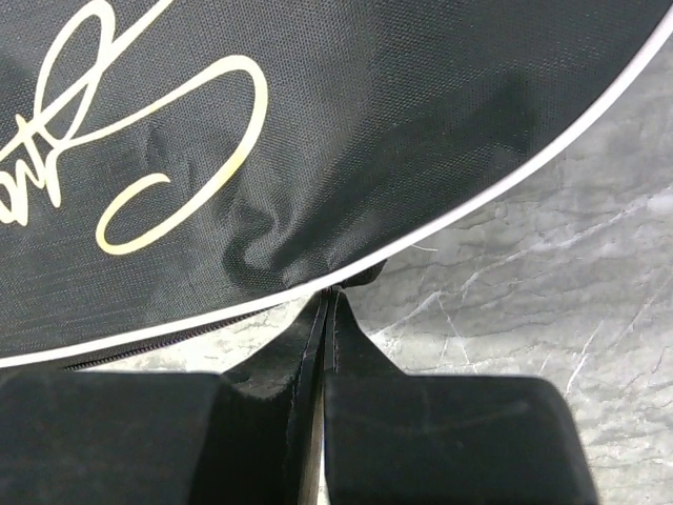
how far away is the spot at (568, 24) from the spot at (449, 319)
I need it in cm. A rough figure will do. It comes to 9 centimeters.
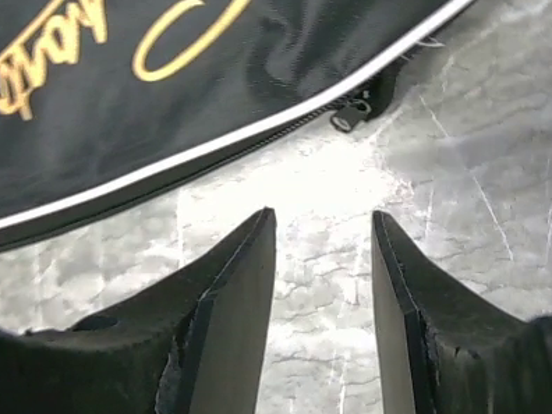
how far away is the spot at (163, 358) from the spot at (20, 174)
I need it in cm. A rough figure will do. It comes to 21 centimeters.
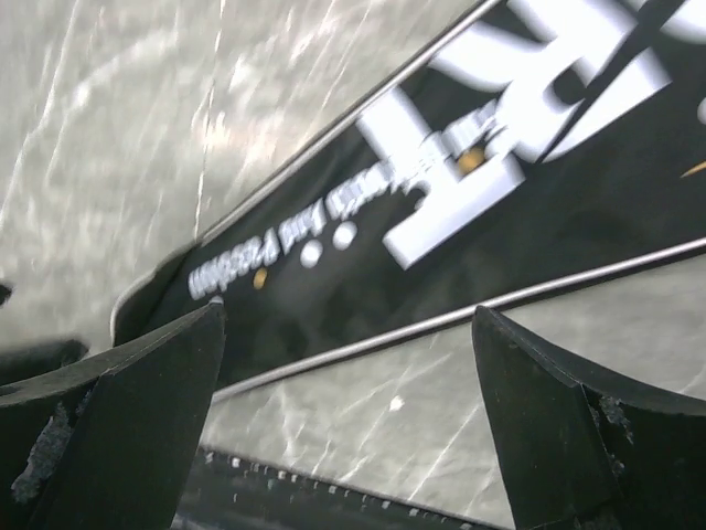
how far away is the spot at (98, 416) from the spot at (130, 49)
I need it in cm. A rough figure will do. It comes to 34 centimeters.
